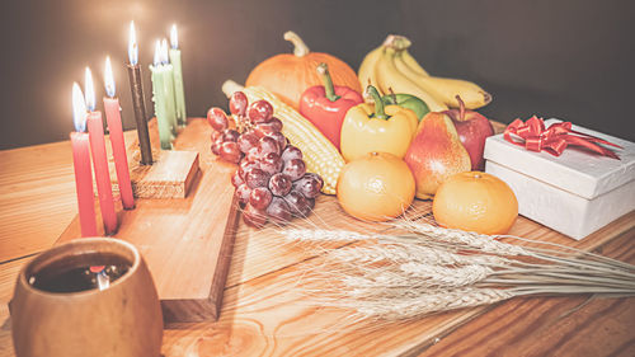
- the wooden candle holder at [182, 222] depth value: 49.6 cm
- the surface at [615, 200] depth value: 52.1 cm
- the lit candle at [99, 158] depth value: 45.8 cm
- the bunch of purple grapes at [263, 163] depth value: 52.5 cm
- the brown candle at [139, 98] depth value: 52.8 cm
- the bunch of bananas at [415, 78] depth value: 82.1 cm
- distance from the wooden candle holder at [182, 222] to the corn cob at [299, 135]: 17.9 cm
